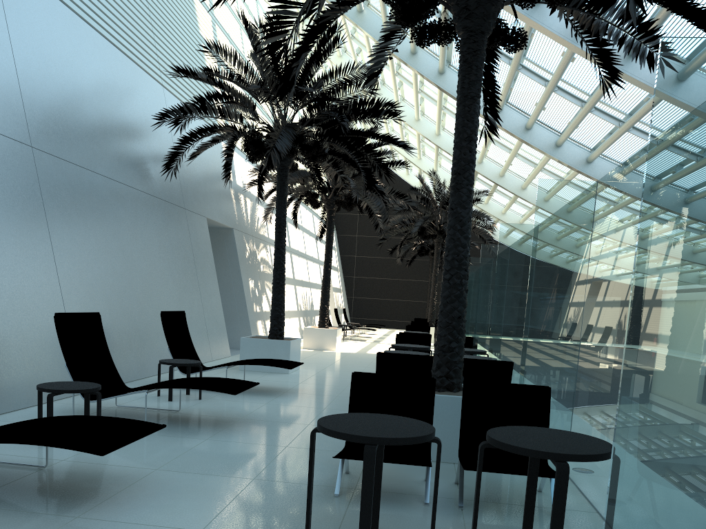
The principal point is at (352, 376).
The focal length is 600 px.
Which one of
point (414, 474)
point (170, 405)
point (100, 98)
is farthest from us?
point (100, 98)

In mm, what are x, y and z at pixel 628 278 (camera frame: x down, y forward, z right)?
(-692, 4254, 1949)

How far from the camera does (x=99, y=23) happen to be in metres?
10.2

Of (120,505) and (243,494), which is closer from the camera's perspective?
(120,505)

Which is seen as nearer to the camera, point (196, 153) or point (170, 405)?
point (170, 405)

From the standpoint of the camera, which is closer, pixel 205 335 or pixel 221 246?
pixel 205 335

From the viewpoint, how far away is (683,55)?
2522 millimetres

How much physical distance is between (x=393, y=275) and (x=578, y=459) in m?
33.7

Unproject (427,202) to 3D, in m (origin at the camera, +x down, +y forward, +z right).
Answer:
(-6.64, 22.99, 2.83)

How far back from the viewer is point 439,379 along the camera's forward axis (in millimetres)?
6093

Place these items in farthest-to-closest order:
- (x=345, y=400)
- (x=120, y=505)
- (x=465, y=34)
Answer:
(x=345, y=400) → (x=465, y=34) → (x=120, y=505)

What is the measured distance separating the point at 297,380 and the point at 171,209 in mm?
4493

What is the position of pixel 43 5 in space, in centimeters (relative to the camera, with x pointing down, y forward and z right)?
(-528, 856, -441)

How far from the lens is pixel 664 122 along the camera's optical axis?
2.56m

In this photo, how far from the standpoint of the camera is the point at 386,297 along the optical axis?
36.3 m

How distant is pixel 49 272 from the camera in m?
7.81

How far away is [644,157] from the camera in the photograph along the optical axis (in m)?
4.10

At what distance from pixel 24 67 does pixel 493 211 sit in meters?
23.8

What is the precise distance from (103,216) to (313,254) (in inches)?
722

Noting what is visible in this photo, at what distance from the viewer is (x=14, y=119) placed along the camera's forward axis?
7.54 meters

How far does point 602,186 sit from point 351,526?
3.56m

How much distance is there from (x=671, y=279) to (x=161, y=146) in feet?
37.8

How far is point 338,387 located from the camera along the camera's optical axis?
10276 millimetres
